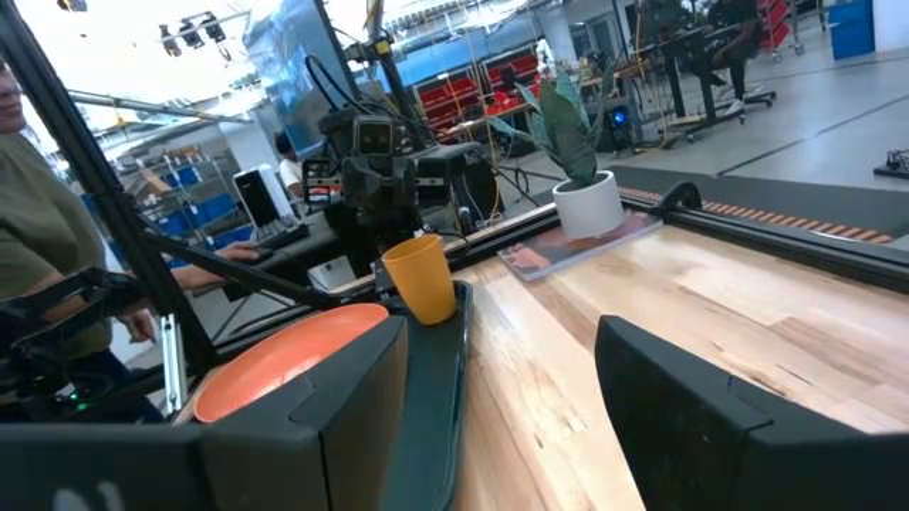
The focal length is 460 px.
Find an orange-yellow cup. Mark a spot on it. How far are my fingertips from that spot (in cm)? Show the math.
Where the fingertips would meet: pixel (506, 339), depth ≈ 10.9 cm
Orange-yellow cup: pixel (415, 261), depth ≈ 57.4 cm
Ahead = object depth − fingertip depth = 57.4 − 10.9 = 46.5 cm
Right of the fingertips ≈ -6.7 cm
Down from the fingertips ≈ -1.7 cm
Total distance = √(ahead² + right² + down²) = √(46.5² + (-6.7)² + (-1.7)²) = 47.0 cm
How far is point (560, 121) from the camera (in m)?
0.69
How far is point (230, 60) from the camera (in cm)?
397.4
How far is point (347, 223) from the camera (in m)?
1.19
